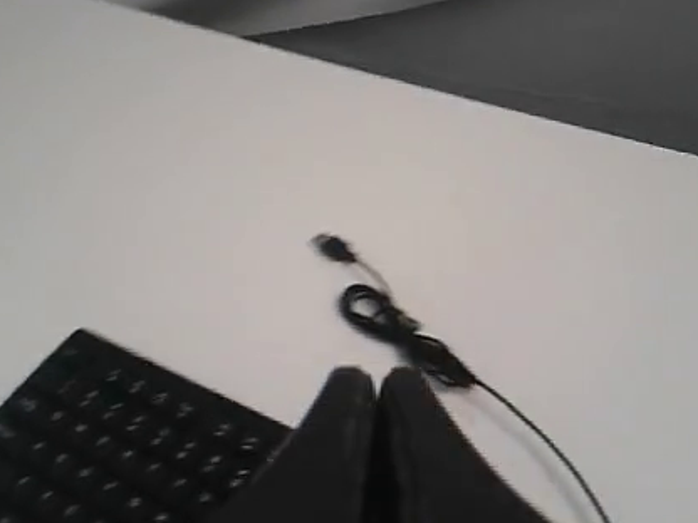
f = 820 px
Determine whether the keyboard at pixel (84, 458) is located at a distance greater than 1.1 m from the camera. No.
